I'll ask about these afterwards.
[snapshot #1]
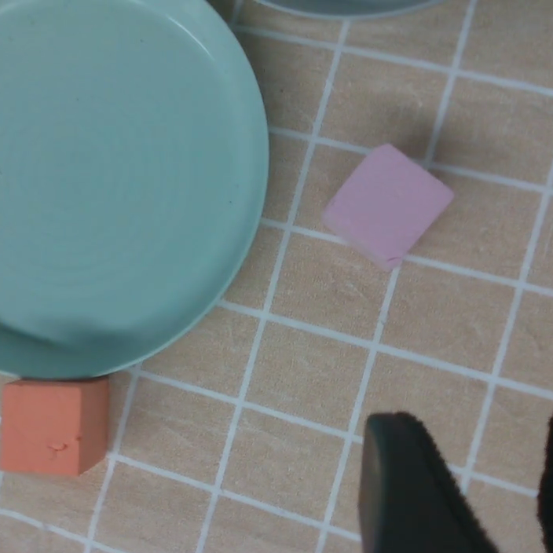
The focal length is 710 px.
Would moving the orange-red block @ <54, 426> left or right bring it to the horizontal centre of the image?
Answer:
right
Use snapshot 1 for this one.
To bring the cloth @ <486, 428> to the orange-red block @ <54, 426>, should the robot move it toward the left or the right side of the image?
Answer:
left
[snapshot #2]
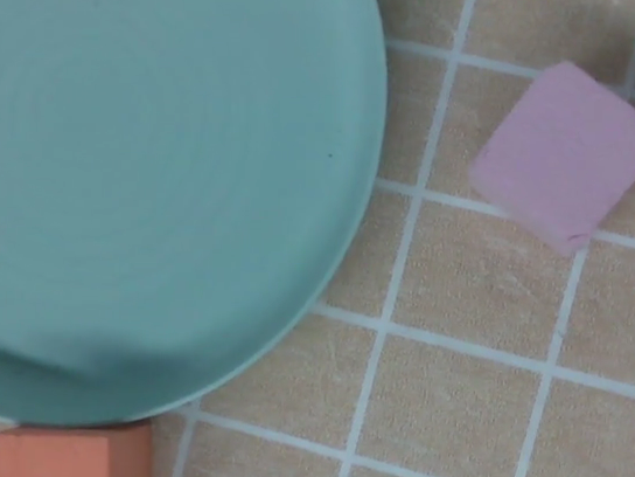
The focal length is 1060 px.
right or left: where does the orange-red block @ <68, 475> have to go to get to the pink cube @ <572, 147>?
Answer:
right
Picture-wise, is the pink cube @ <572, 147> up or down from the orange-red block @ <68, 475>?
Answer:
up
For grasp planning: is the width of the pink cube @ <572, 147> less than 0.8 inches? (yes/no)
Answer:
no
